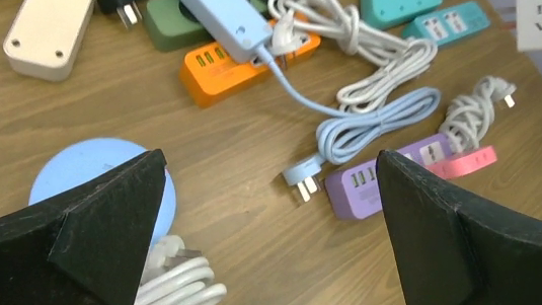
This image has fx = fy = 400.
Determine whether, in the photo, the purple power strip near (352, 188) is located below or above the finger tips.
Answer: below
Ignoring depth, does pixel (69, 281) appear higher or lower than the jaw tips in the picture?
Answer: lower
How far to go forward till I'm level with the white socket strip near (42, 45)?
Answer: 16.7 cm
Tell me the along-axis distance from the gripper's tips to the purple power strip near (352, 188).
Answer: 10.3 cm
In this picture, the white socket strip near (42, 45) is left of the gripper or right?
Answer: left
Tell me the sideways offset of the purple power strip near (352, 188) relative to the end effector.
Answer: 6.9 cm right
